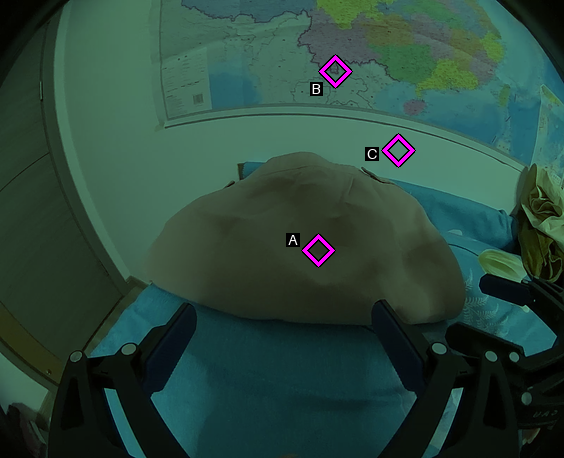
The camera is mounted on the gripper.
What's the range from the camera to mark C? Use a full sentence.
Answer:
Mark C has a depth from the camera of 288 mm.
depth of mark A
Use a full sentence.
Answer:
In camera coordinates, mark A has a depth of 189 mm.
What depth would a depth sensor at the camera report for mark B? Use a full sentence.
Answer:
The camera's distance to mark B comes out to 244 mm.
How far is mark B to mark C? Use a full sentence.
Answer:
Measured in 3D, the distance from mark B to mark C is 159 mm.
